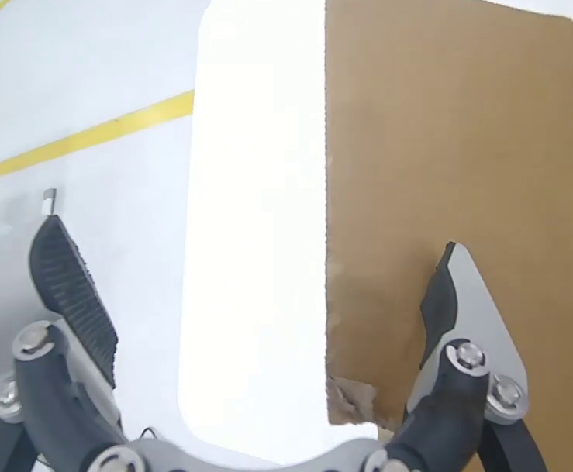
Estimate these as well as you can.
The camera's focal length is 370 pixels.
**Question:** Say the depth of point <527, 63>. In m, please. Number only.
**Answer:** 0.154

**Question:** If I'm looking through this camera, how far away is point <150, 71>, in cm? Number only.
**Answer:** 150.3

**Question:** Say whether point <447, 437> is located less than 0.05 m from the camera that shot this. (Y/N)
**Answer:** N.

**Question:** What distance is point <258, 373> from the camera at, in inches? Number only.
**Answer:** 15.5

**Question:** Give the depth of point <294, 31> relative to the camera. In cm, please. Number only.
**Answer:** 43.6

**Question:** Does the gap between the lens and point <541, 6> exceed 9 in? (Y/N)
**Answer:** Y.

